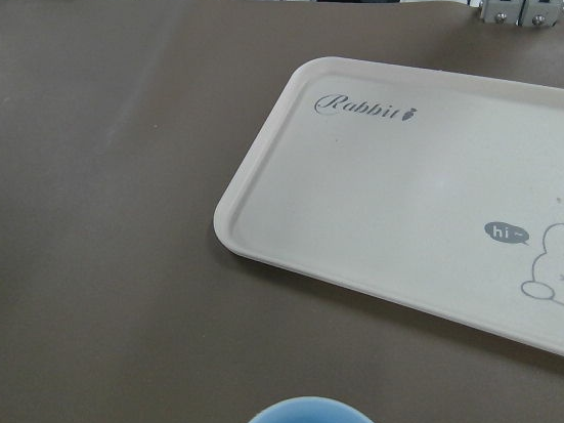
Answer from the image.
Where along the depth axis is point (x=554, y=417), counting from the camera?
around 26.4 cm
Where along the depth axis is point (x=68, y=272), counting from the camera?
around 36.3 cm
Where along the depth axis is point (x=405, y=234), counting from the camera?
around 34.2 cm
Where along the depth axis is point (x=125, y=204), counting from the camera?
around 39.4 cm
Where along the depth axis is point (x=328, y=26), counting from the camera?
around 49.6 cm
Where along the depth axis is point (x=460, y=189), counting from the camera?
around 35.7 cm
